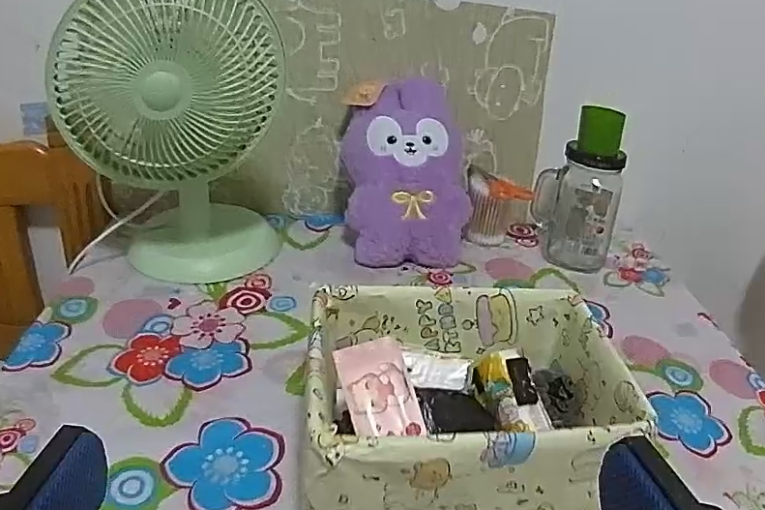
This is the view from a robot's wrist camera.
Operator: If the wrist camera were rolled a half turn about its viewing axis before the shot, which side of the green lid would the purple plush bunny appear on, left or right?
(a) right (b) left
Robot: a
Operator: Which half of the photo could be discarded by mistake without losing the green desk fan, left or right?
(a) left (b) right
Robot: b
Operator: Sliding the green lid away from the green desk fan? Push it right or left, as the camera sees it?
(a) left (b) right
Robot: b
